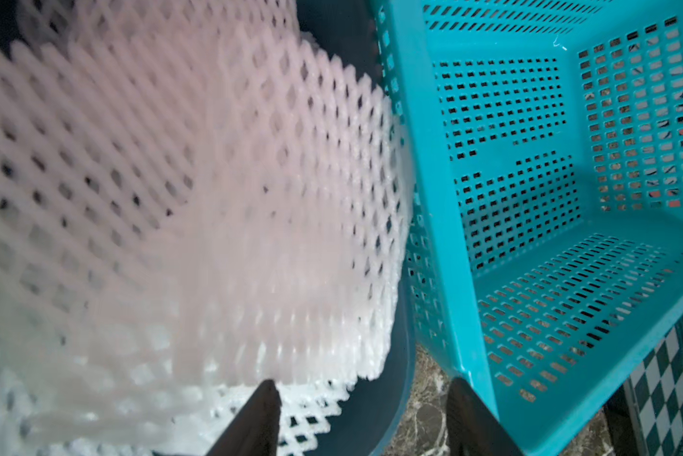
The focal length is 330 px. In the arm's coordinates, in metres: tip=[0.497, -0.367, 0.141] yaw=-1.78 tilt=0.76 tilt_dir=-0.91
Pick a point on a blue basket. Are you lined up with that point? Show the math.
Blue basket: at (559, 281)
Where the gripper would land if lowered straight down: (315, 361)
Offset right in the picture ~ 0.236 m
Offset up in the picture ~ 0.010 m
Picture right, in the arm's axes = (cos(yaw), sin(yaw)) = (cos(-1.78), sin(-1.78)) = (-0.208, -0.978)
Picture up, in the arm's axes = (-sin(yaw), cos(yaw)) = (0.978, -0.208)
Move = offset right * picture right + offset up * picture up = 0.236 * (-0.208, -0.978) + 0.010 * (0.978, -0.208) = (-0.039, -0.233) m
Goal = tip + move = (0.497, -0.367) + (-0.039, -0.233) = (0.458, -0.600) m
Distance to move = sqrt((-0.039)**2 + (-0.233)**2) = 0.236 m
Lined up (within 0.02 m)? 0.236 >= 0.02, so no
